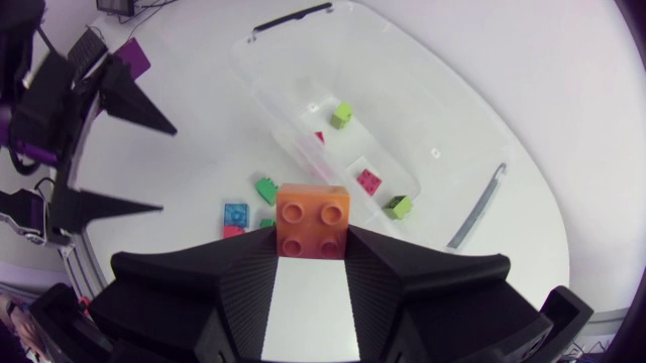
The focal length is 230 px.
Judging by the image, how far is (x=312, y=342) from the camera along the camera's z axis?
0.26 meters

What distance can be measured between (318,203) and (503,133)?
0.750 ft

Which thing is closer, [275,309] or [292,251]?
[292,251]

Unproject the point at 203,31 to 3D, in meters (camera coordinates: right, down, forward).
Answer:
(-0.281, -0.352, 0.458)

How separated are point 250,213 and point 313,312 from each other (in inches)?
6.53

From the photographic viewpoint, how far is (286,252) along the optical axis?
9.4 centimetres

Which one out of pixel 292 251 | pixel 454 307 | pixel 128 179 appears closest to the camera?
pixel 454 307

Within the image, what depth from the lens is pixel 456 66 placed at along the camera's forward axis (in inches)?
18.10

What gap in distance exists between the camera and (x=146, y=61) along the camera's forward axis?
41.4cm

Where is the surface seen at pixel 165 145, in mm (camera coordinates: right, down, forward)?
(-262, -43, 343)

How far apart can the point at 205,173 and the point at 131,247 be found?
0.19 m

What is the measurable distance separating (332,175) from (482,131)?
187 mm

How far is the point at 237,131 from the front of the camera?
360 mm

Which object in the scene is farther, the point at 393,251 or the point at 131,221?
the point at 131,221

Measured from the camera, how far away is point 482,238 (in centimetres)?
31.9

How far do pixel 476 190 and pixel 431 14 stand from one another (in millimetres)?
469

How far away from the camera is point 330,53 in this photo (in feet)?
0.99

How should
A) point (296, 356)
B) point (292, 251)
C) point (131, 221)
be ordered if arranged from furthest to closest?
point (131, 221), point (296, 356), point (292, 251)

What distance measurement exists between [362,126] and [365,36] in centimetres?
15.5

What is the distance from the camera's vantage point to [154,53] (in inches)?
16.89

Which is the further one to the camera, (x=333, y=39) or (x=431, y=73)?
(x=333, y=39)

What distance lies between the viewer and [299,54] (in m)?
0.27

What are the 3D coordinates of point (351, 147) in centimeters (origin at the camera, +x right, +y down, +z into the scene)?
(6.0, -3.5, 36.1)
